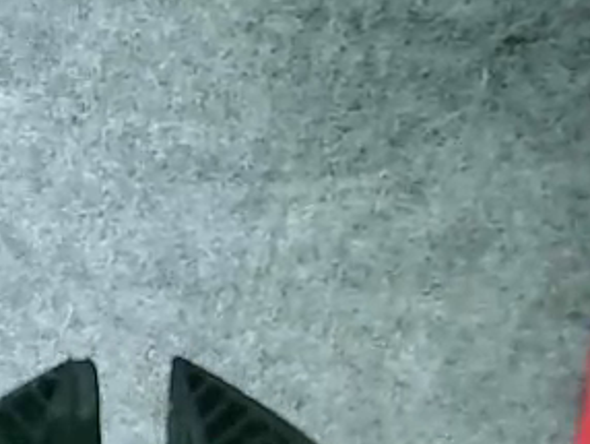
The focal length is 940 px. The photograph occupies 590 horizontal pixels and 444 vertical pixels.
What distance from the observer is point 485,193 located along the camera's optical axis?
0.198 m

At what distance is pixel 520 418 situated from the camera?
21.8 centimetres

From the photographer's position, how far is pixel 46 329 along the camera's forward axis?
7.49 inches

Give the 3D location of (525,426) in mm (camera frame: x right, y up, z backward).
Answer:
(50, -45, -219)

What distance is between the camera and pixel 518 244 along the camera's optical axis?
0.202 m

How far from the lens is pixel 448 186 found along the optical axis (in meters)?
0.196

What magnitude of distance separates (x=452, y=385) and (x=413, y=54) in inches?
2.87

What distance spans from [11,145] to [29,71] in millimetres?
15

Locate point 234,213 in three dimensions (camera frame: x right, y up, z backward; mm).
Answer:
(-12, 2, -189)

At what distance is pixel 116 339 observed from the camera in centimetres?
19.6

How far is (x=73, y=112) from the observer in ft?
0.578

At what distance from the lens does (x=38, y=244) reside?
0.183 meters

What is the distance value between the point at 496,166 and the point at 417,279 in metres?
0.027

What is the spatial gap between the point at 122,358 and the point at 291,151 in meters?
0.057

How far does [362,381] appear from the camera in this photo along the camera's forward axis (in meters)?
0.210

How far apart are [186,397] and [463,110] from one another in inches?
3.61

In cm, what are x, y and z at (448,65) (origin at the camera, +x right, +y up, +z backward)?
(2.9, 3.0, -18.9)

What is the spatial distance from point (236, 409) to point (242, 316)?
2.92 inches
